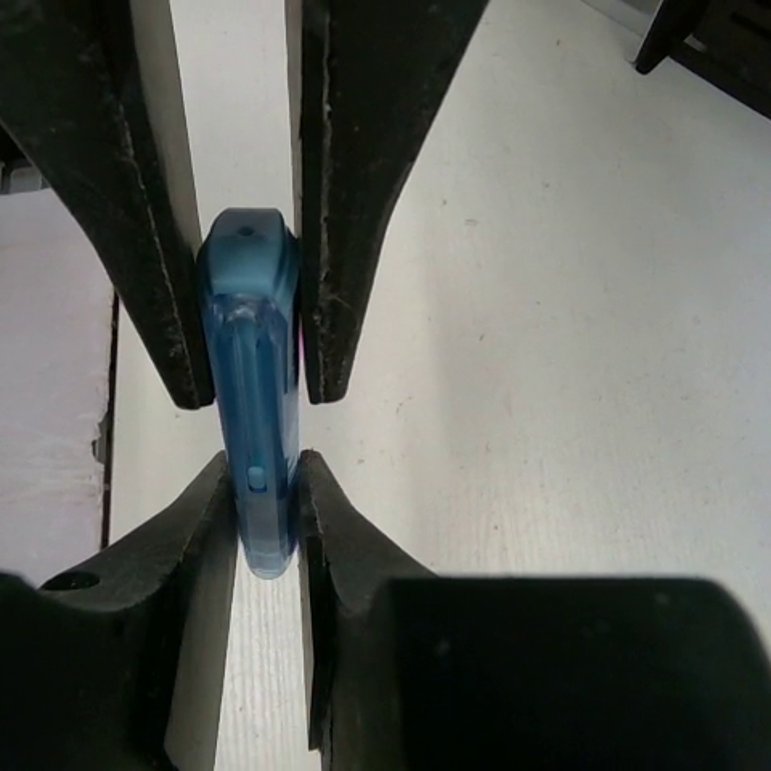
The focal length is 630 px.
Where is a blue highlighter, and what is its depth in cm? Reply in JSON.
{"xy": [249, 264], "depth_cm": 8.4}
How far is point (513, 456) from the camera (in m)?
0.307
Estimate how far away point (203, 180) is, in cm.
37.9
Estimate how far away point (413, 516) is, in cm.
30.8
